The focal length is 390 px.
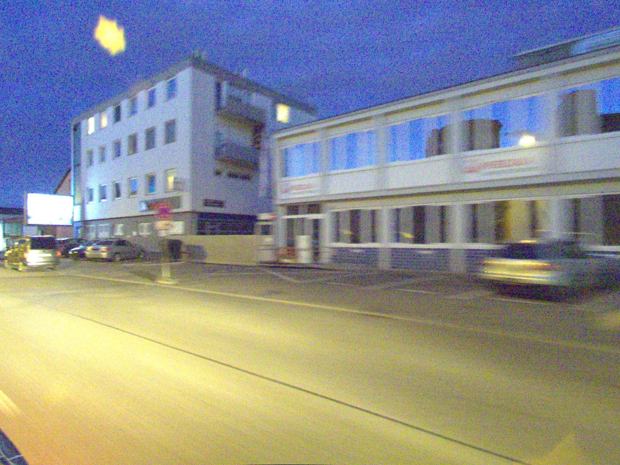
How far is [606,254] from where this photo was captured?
10.3 meters

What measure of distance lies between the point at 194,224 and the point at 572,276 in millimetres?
20926

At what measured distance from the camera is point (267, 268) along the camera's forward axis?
17.5 meters

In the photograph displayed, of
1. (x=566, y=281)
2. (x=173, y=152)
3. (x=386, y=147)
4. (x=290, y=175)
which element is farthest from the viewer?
(x=173, y=152)

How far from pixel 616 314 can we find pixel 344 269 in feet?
30.8

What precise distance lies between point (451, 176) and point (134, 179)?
2801cm

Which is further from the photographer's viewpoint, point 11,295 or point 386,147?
point 386,147

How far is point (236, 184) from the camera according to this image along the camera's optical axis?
1099 inches

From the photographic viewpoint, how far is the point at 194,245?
24.5 metres

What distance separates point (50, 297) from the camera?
9.72 meters

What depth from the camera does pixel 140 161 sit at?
2879 centimetres

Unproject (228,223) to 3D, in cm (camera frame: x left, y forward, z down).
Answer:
(729, 3390, -75)

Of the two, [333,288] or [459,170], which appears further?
[459,170]

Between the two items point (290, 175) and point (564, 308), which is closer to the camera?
point (564, 308)

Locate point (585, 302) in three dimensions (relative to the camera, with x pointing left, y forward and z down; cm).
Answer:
(-620, 906, 154)

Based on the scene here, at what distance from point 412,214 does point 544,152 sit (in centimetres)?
747

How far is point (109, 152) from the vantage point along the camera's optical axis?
3200 centimetres

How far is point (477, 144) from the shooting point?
16.3m

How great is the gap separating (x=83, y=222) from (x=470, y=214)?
34.6 metres

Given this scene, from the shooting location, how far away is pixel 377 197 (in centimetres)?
1676

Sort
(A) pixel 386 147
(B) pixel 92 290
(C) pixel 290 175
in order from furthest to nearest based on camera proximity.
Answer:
(C) pixel 290 175, (A) pixel 386 147, (B) pixel 92 290

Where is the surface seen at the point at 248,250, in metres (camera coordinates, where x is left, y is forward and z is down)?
(3.43, 21.33, 0.99)

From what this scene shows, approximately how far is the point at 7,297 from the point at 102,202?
2585cm
